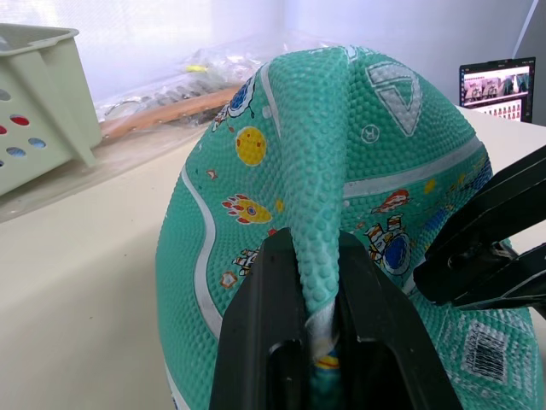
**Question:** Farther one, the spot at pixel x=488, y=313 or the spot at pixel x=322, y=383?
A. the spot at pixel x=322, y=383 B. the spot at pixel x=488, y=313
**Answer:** B. the spot at pixel x=488, y=313

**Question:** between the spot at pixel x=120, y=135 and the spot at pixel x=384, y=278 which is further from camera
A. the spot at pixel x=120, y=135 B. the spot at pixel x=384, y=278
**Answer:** A. the spot at pixel x=120, y=135

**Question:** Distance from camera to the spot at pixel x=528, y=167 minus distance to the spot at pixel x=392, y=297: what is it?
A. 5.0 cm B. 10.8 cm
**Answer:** A. 5.0 cm

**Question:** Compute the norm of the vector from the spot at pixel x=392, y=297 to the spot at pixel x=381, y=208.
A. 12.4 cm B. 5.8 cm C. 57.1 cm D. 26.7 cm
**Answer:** B. 5.8 cm

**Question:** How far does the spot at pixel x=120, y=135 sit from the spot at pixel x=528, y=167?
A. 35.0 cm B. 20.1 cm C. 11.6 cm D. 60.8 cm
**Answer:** A. 35.0 cm

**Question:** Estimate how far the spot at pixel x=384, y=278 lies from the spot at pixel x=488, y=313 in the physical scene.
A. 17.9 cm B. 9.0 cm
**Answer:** B. 9.0 cm

